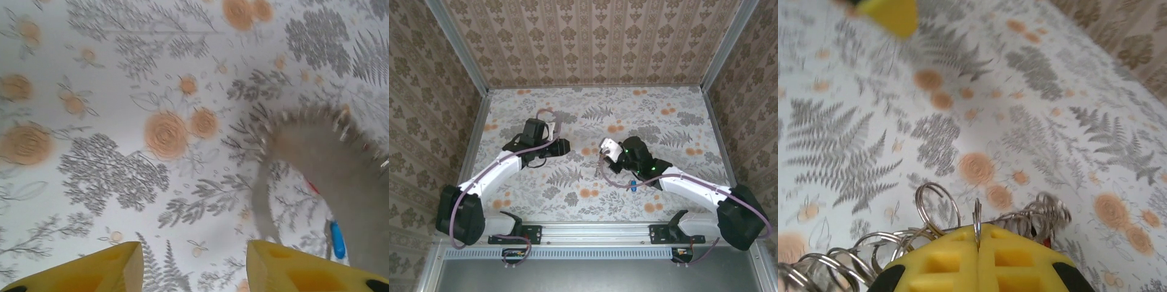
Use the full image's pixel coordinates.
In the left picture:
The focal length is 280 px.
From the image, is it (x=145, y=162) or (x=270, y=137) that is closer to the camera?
(x=145, y=162)

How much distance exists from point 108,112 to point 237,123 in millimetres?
132

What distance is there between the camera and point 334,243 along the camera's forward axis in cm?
34.3

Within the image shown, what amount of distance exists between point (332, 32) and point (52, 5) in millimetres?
377

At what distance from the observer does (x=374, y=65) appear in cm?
47.2

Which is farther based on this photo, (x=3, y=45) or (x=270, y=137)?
(x=270, y=137)

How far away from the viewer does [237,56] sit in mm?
304

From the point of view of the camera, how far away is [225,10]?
0.31 m

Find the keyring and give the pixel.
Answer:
(343,166)

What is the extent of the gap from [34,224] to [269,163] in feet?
0.74

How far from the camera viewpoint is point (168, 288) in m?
0.23

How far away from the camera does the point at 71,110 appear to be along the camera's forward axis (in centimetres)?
20.6

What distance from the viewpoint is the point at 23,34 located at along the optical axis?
19.6cm

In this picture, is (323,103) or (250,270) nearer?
(250,270)

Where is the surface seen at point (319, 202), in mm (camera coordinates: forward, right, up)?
(342, 152, -69)

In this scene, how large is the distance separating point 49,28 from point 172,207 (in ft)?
0.55

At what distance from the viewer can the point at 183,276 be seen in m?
0.23

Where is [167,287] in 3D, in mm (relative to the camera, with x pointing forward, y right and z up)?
(225, -22, -115)
